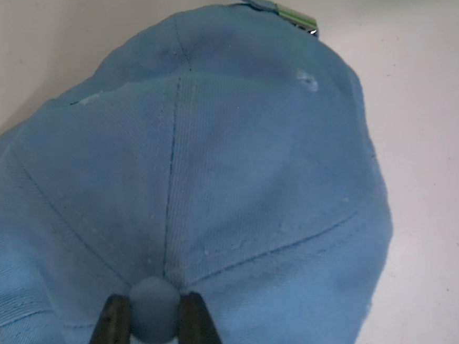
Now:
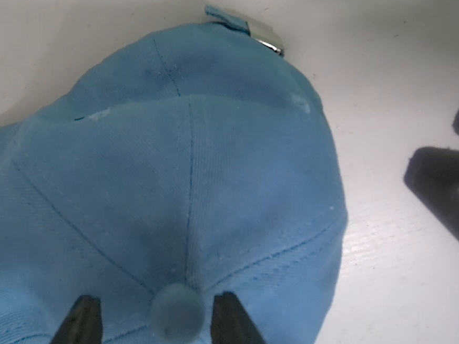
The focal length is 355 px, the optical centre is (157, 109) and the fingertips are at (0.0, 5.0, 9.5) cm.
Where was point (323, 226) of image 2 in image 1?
[336, 220]
